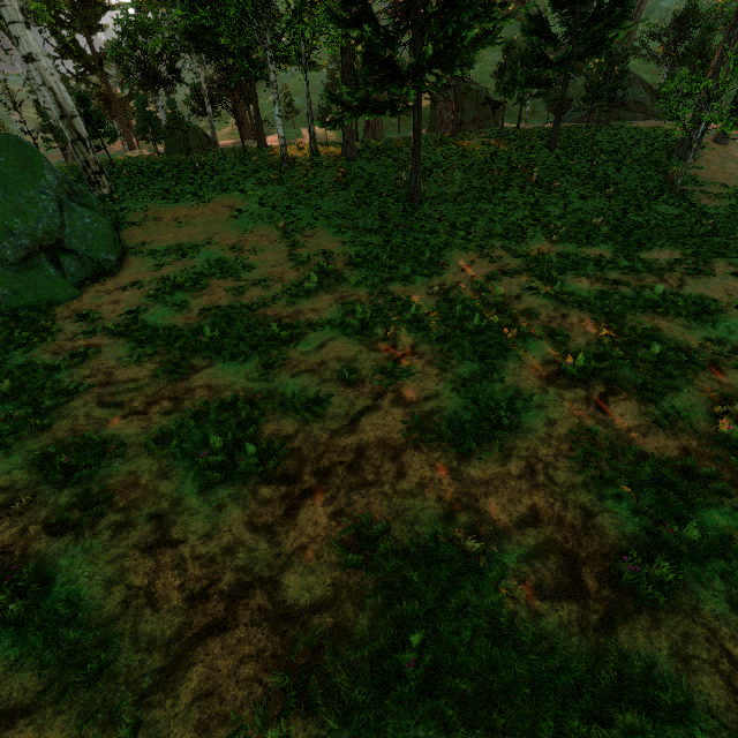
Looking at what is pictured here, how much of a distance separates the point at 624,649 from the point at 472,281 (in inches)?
399

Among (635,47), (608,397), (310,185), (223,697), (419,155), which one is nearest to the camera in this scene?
(223,697)

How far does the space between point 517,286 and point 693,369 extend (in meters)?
5.16

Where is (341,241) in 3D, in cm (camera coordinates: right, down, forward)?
(-113, -531, 1538)

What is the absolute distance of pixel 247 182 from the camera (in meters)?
18.2

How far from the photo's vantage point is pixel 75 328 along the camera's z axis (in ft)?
35.6

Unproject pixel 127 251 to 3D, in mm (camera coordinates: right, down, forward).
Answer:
(-9672, -4686, 14773)

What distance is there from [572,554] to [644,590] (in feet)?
2.59

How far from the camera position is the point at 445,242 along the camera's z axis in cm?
1497

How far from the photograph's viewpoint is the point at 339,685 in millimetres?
3920

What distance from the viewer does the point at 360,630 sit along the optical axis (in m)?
4.38

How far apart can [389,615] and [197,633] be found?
2.28 m

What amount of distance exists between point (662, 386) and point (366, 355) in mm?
6224

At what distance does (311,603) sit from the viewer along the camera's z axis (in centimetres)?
462

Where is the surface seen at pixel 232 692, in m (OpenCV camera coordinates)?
(-1.46, 3.45, 3.94)

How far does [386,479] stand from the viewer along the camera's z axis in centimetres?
607

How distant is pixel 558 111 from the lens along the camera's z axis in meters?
20.7

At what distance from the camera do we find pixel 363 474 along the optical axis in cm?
618

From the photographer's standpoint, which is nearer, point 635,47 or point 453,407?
point 453,407

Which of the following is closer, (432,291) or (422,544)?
(422,544)

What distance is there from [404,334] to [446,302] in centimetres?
225

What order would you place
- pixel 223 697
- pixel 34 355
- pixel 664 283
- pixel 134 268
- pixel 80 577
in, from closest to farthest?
pixel 223 697, pixel 80 577, pixel 34 355, pixel 664 283, pixel 134 268
